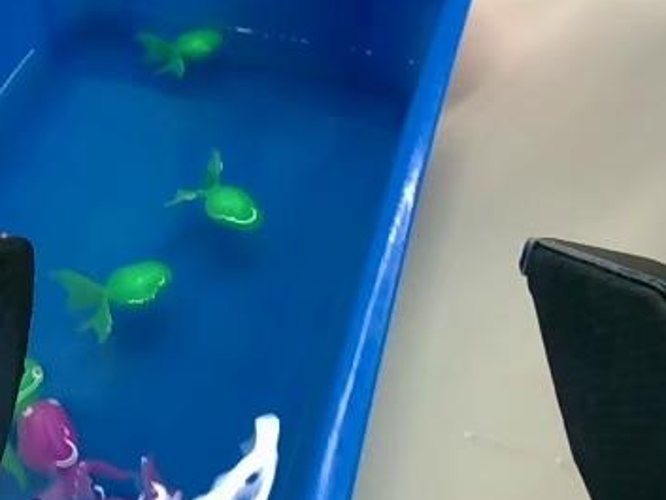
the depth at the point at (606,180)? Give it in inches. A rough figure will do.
About 14 inches.

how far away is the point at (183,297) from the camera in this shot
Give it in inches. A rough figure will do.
10 inches.

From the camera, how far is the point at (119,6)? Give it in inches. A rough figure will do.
That's 14 inches.

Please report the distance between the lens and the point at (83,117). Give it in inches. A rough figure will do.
Depth: 13 inches.

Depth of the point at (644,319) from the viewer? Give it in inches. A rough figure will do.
Approximately 3 inches.

